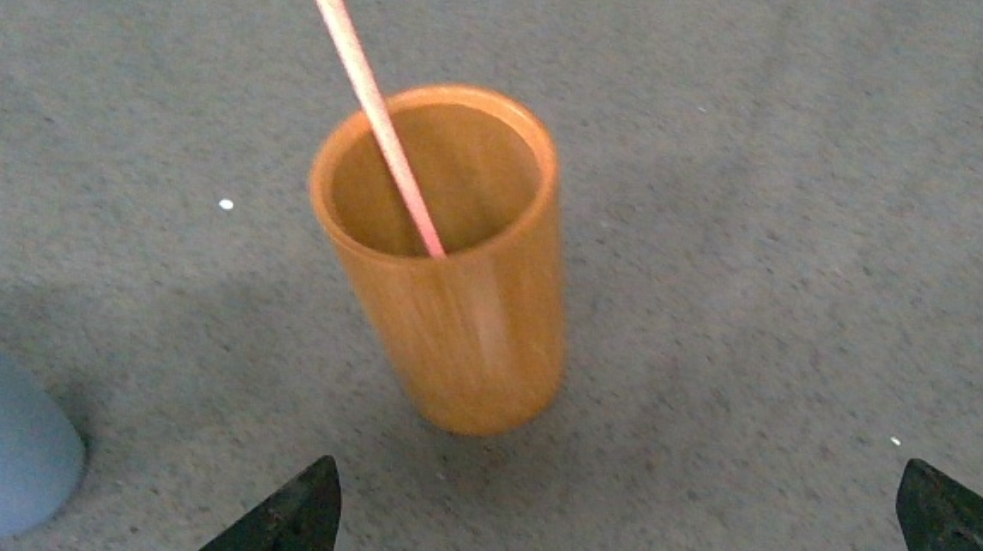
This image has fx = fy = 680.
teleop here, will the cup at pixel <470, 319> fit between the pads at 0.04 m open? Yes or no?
No
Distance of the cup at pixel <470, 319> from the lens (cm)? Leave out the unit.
21.6
